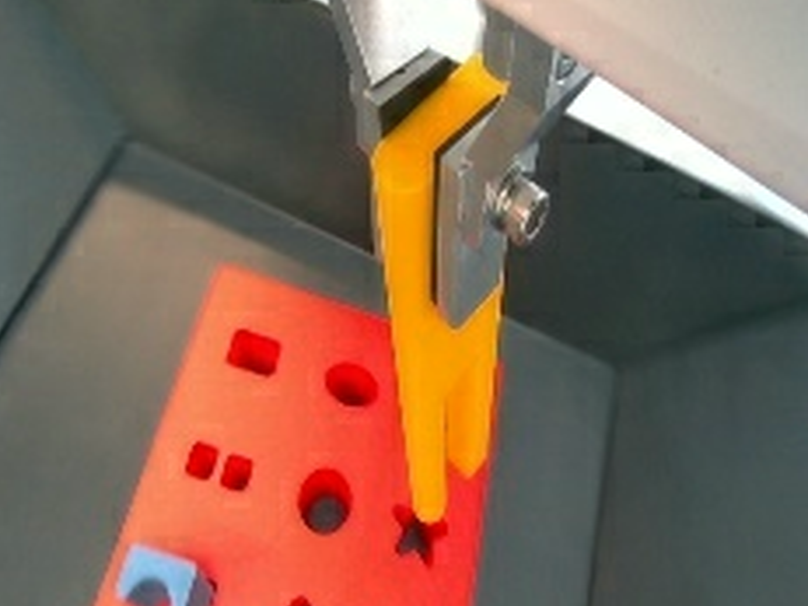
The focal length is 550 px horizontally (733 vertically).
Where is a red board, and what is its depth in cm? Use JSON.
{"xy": [285, 397], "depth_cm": 39.7}
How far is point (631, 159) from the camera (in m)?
0.393
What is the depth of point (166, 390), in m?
0.438
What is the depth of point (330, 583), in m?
0.356
